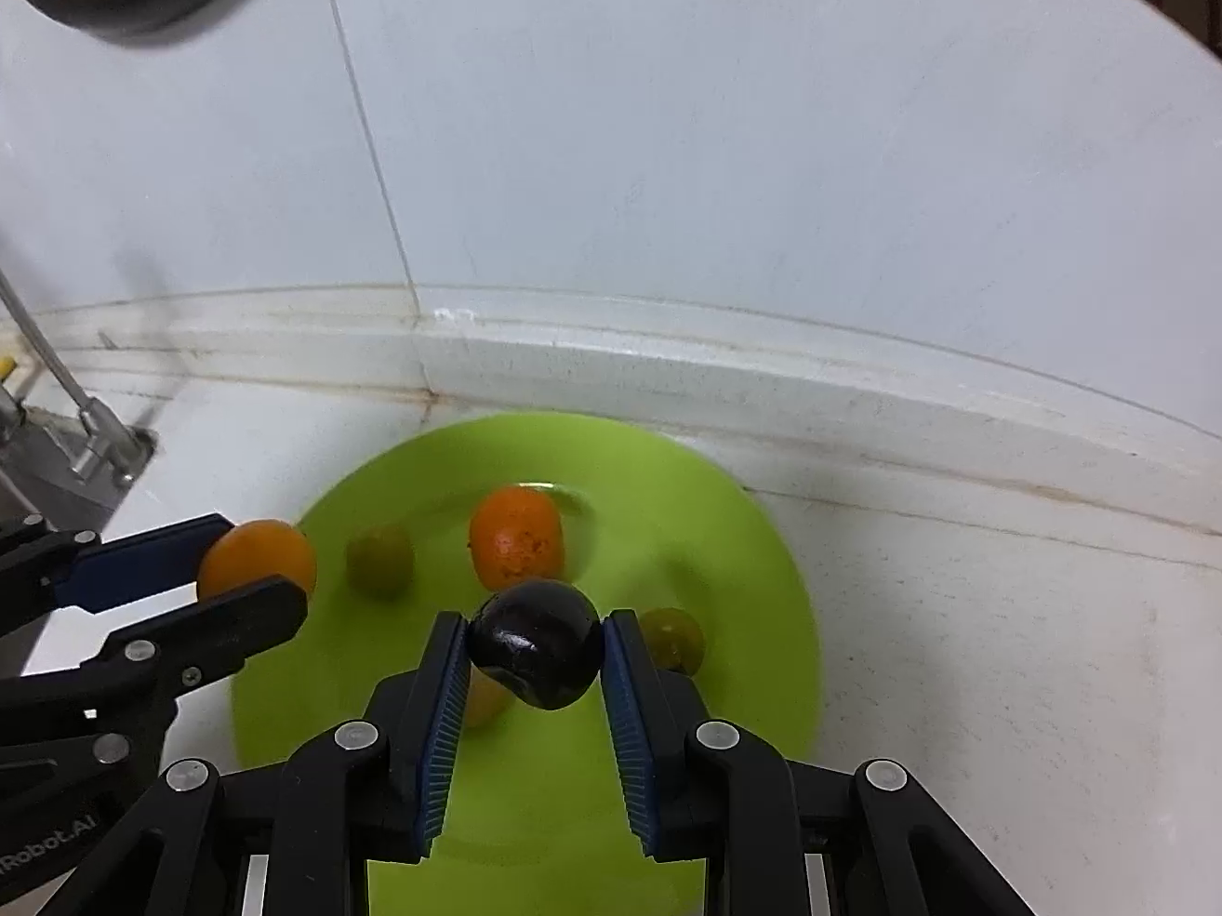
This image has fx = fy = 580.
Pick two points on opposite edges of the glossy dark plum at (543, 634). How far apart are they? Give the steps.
Actual size ≈ 2.5 cm
Opposite edges: (505, 687), (576, 589)
Size in the image = √((576 - 505)² + (687 - 589)²) = 121 px
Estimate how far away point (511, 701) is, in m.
0.194
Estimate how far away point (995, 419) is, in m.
0.199
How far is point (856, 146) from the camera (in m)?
0.154
